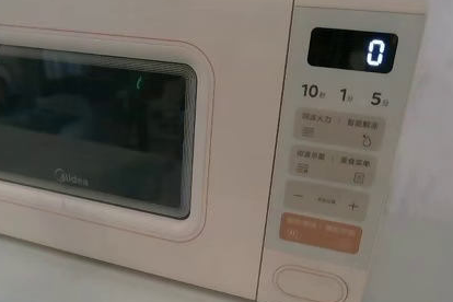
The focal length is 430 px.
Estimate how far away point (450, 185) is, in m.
0.611
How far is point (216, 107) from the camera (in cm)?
31.0
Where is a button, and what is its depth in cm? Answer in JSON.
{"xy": [311, 285], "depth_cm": 33.4}
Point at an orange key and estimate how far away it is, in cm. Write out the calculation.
Position in the image: (321, 233)
Edges: (281, 224), (360, 241)
Apparent size = √((360 − 281)² + (241 − 224)²) = 81 px
Physical size ≈ 5.8 cm
Depth = focal length × physical size / apparent size = 430 × 5.8 / 81 = 30.8 cm
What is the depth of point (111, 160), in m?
0.363
